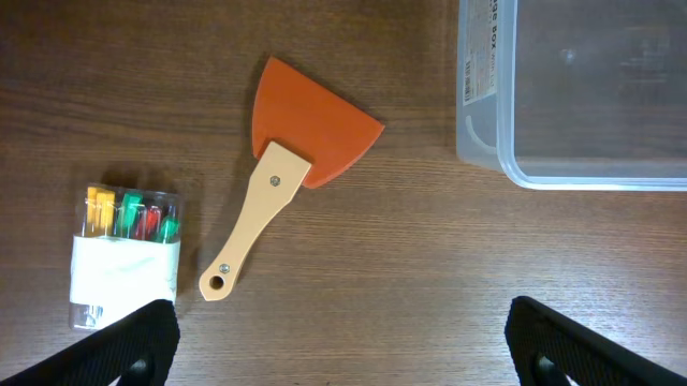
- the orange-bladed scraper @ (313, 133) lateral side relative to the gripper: left
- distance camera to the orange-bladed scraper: 25.6 cm
